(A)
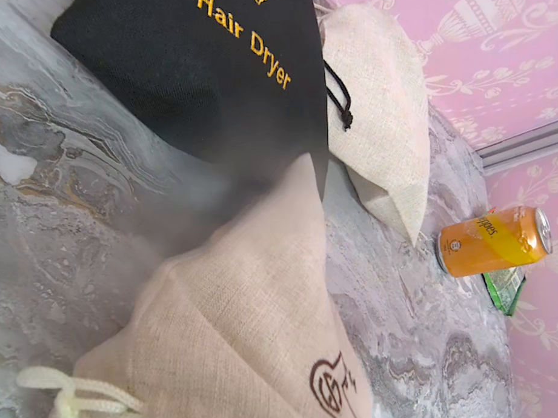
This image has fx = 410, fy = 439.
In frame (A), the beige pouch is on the right.
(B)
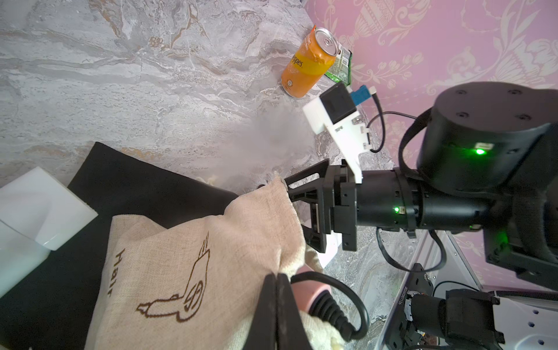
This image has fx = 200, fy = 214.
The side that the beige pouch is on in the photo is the left.
